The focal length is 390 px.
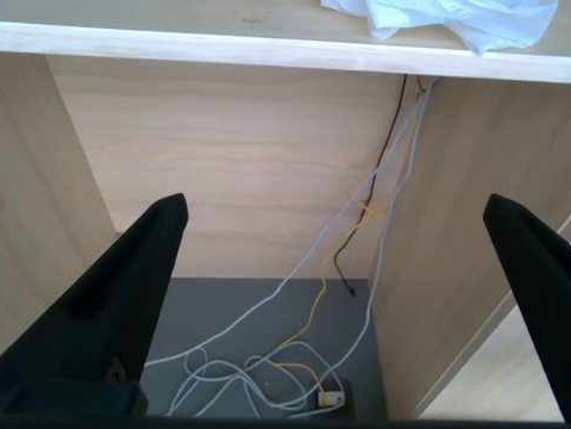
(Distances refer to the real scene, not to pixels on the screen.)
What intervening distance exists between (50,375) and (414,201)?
0.807 metres

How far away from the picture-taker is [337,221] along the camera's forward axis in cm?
101.2

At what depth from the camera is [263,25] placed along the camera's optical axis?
0.267 m

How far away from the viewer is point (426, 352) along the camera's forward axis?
2.424 feet

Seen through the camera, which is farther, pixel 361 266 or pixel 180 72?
pixel 361 266

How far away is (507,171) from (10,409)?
0.557m

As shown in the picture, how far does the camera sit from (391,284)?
0.944m

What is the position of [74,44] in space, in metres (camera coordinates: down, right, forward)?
(-0.111, -0.138, 0.265)

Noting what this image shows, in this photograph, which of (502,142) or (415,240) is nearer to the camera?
(502,142)

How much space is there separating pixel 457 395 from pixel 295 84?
65.0 centimetres

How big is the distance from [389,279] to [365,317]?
193 millimetres

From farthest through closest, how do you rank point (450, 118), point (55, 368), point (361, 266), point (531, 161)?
point (361, 266) → point (450, 118) → point (531, 161) → point (55, 368)

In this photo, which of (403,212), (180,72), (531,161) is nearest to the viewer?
(531,161)

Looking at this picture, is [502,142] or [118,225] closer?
[502,142]

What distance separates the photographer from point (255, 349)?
1.048 m

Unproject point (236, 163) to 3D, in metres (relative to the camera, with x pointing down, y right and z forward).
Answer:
(-0.112, -0.112, 0.898)

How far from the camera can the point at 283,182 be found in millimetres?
936

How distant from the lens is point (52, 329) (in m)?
0.078

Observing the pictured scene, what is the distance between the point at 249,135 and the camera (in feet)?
2.764

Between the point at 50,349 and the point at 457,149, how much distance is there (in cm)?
65.8

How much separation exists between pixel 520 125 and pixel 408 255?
417 mm

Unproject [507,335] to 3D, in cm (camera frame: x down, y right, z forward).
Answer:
(17.1, 31.2, 52.9)

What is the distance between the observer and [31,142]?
0.703 metres
